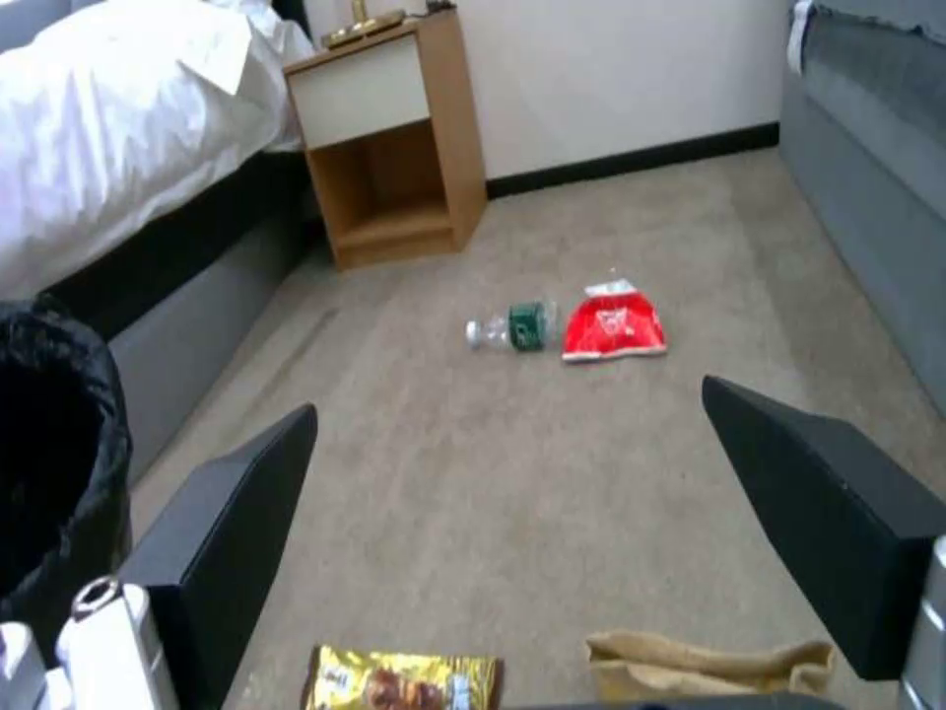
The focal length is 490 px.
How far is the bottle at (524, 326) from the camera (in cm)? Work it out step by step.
True span ≈ 17.6 cm
Endpoints: (465, 333), (559, 323)
Span in pixels = sqrt((559 - 465)^2 + (333 - 323)^2) = 95 px
Distance from the camera = focal length * true span / span in pixels = 490 * 17.6 / 95 = 90.8 cm
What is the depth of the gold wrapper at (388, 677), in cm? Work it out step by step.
True span ≈ 20.1 cm
Endpoints: (309, 677), (501, 677)
Span in pixels = 501 - 309 = 192 px
Distance from the camera = focal length * true span / span in pixels = 490 * 20.1 / 192 = 51.3 cm
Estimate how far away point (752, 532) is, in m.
0.522
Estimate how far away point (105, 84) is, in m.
0.865
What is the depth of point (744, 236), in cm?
98.8
